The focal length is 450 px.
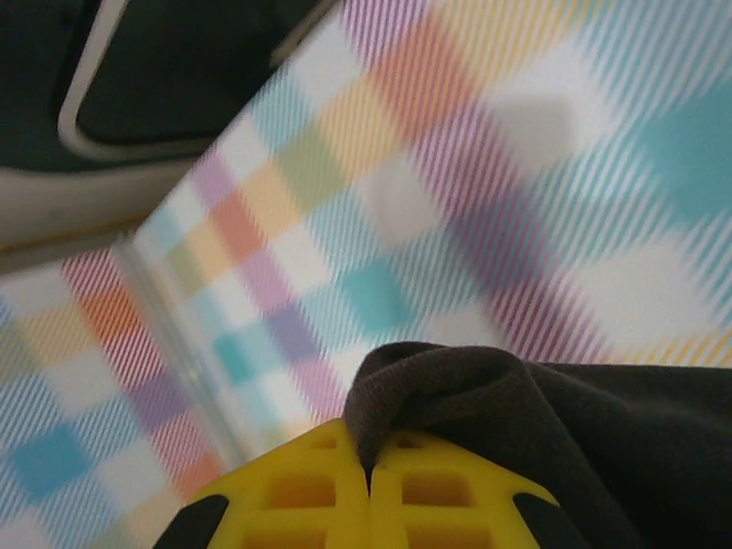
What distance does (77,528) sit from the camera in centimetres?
66.0

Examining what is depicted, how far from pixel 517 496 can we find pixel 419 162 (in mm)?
425

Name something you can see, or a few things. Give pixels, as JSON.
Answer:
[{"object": "black t-shirt", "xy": [548, 423]}]

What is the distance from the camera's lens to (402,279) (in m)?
0.52

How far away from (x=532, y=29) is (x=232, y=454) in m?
0.80

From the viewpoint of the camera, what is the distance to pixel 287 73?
0.51m

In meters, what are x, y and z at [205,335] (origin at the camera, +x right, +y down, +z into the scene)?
(-0.273, 0.105, 0.788)

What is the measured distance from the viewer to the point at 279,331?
66.8cm

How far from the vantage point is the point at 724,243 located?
0.34m

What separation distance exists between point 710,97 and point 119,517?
891 mm

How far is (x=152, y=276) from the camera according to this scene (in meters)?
0.83

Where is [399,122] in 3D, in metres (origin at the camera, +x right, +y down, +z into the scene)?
(0.040, -0.156, 0.456)

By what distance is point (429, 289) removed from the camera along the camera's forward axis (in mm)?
498

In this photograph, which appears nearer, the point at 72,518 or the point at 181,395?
the point at 72,518

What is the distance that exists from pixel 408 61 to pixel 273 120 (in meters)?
0.19

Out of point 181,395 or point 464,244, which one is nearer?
point 464,244

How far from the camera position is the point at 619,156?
358 mm

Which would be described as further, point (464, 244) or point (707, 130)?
point (464, 244)
